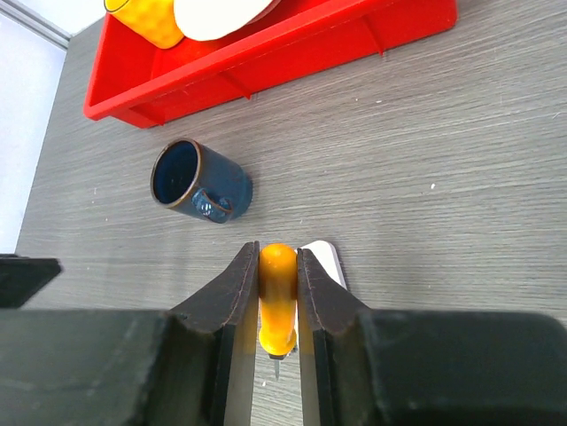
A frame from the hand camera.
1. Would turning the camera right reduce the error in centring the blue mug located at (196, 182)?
no
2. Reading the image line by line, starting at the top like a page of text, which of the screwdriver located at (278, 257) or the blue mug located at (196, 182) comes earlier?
the blue mug
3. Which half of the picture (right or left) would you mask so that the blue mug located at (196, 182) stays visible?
right
